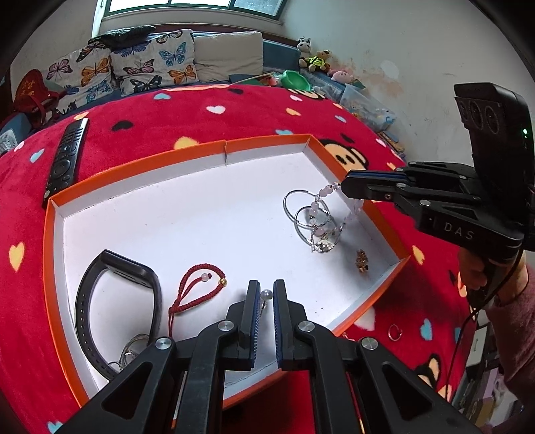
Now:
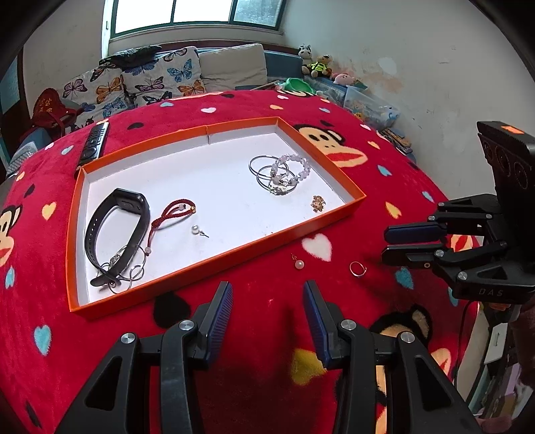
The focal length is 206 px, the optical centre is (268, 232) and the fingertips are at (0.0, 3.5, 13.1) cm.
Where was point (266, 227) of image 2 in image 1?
[315, 302]
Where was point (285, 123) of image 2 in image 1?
[317, 143]
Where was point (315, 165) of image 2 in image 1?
[353, 204]
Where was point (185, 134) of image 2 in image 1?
[196, 151]
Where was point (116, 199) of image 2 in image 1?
[106, 266]
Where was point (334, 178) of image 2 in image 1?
[375, 225]
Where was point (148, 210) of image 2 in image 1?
[160, 291]
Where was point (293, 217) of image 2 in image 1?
[341, 286]
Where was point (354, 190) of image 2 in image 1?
[397, 245]
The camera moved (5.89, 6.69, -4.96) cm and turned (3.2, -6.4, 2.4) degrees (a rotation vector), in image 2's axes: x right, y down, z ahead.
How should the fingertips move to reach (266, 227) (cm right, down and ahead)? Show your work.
In image 1: (315, 302)
Lens distortion: small
Corrected for the turn = (315, 302) rotated by (-3.2, 6.4, -2.4) degrees = (345, 315)
Shift in y = 315 − 227 = 88 px
Pixels from centre = 315 − 232 = 83 px
Depth = (focal length × move down − pixels from centre × move ahead) ÷ shift = (206 × 6.69 − 83 × (-4.96)) ÷ 88 = (1378.14 − (-411.68)) ÷ 88 = 1789.82 ÷ 88 = 20.3 cm
Right of the camera = (x − centre x) × depth ÷ focal length = (266 − 268) × 20.3 ÷ 206 = -0.2 cm
Down from the camera = (y − centre y) × depth ÷ focal length = (227 − 232) × 20.3 ÷ 206 = -0.5 cm
From the fingertips = (right, down, depth) − fingertips = (-0.2, -0.5, 20.3) − (0.0, 3.5, 13.1) = (-0.2, -4.0, 7.2) cm
Between the fingers? no
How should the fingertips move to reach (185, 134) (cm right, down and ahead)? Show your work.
In image 1: (196, 151)
Lens distortion: too large to triangulate
Estimated depth ≈ 23.4 cm
Right of the camera ≈ -10.9 cm
Down from the camera ≈ -12.9 cm
From the fingertips = (right, down, depth) − fingertips = (-10.9, -12.9, 23.4) − (0.0, 3.5, 13.1) = (-10.9, -16.4, 10.3) cm
Between the fingers? no
